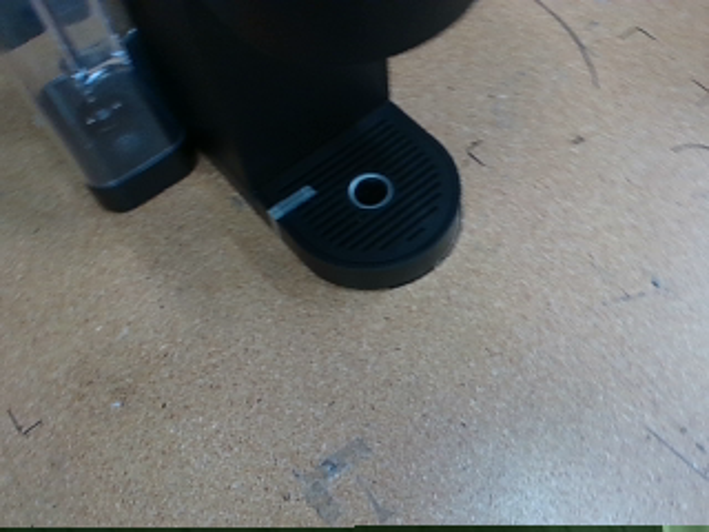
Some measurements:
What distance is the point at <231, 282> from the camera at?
44.5 centimeters.
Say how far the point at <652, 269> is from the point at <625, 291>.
2.4 centimeters.
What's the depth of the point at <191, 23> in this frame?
32.9 centimeters.
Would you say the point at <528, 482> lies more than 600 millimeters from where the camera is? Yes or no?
No.
